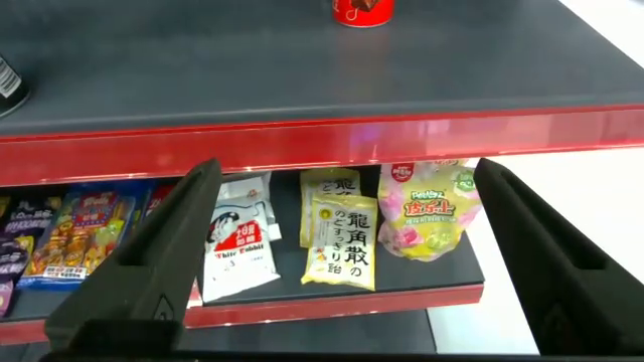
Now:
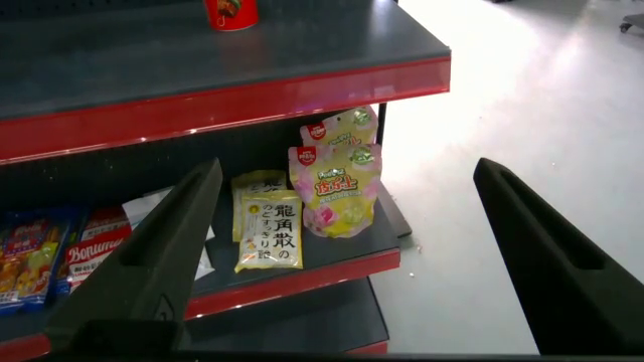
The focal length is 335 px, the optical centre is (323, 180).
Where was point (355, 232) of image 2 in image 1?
[435, 257]
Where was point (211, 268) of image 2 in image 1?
[277, 275]
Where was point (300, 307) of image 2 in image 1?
hidden
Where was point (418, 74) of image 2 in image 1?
[624, 122]
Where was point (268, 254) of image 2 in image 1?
[338, 269]
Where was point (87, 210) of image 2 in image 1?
[151, 188]
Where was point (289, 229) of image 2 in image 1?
[363, 243]
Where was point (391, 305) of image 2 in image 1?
[439, 318]
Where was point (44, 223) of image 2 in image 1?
[111, 197]
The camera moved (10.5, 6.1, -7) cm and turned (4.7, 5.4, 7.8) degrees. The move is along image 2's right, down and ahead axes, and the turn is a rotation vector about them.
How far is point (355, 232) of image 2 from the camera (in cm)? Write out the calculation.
In image 1: (435, 257)
Lens distortion: small
Corrected for the turn = (435, 257) rotated by (-4.7, -5.4, -7.8) degrees = (414, 270)
Disparity in x = 414 - 355 = 59 px
Pixels from centre = 414 - 323 = 91 px
Depth = (focal length × move right - pixels from centre × move ahead) / disparity = (335 × 10.5 - 91 × (-7)) / 59 = (3517.5 - (-637)) / 59 = 4154.5 / 59 = 70.4 cm
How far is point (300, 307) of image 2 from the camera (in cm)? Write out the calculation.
In image 1: hidden, so can't triangulate
Depth ≈ 101.8 cm
